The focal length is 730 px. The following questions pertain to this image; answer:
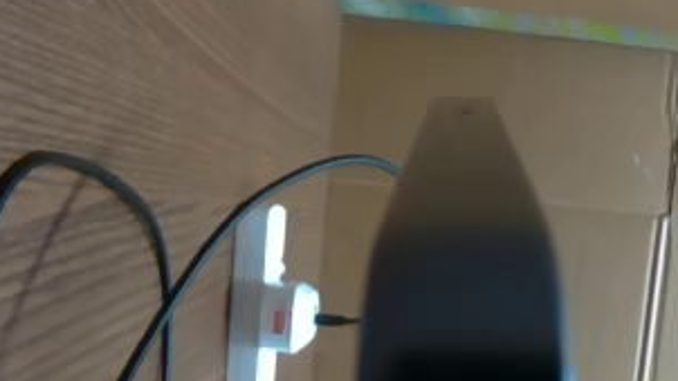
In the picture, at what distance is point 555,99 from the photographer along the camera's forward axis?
3.070ft

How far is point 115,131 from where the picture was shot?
1.162 feet

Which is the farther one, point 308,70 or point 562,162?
point 562,162

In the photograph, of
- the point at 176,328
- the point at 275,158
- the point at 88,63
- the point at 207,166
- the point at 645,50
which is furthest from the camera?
the point at 645,50

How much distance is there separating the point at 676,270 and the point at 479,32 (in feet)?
1.339

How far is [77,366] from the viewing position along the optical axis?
32.9cm

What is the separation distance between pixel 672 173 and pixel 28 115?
0.833m

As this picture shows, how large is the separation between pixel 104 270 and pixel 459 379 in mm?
324

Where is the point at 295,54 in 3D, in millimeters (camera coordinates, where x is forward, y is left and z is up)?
(714, 37, 125)

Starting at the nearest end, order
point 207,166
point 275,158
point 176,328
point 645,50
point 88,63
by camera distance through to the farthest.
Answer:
point 88,63 < point 176,328 < point 207,166 < point 275,158 < point 645,50

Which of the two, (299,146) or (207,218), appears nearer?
(207,218)

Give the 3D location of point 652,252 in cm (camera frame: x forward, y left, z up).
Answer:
(91.5, -41.5, -8.0)

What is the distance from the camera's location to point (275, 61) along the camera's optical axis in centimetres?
63.8

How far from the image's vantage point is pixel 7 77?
0.273 m

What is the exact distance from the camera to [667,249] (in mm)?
912

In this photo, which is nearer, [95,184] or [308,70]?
[95,184]

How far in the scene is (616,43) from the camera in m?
0.926

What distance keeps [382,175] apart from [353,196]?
4.6cm

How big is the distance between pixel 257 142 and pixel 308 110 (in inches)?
8.09

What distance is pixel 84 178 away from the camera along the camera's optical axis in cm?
32.9

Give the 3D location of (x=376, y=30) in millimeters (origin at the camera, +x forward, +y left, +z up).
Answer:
(967, -52, 204)

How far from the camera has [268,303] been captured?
544 mm

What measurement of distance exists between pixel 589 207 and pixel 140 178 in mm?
689
